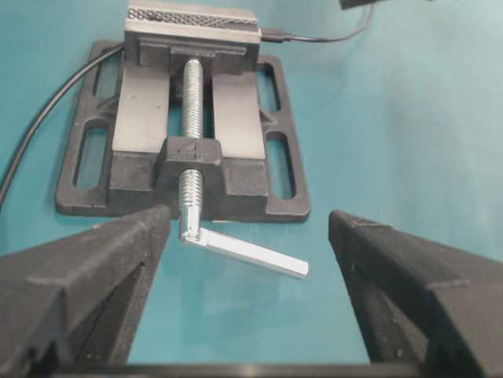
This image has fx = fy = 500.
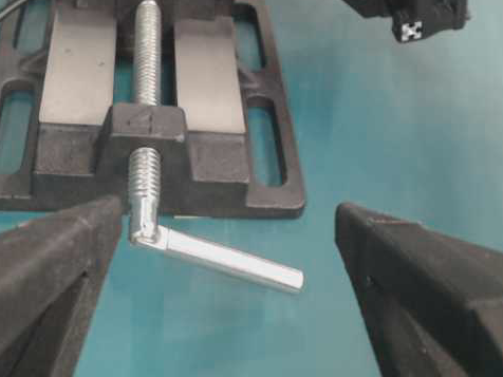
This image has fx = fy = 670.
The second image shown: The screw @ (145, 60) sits 33.7 centimeters from the camera.
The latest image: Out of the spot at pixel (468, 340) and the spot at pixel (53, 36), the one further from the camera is the spot at pixel (53, 36).
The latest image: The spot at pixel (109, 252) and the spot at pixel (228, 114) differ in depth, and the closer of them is the spot at pixel (109, 252).
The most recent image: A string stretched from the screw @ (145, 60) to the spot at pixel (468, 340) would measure 26.7 centimeters.
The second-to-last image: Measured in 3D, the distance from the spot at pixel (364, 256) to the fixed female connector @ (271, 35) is 33.2 centimeters.
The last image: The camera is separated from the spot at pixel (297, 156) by 37.1 centimeters.
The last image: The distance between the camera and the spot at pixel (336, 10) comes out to 48.7 centimeters.
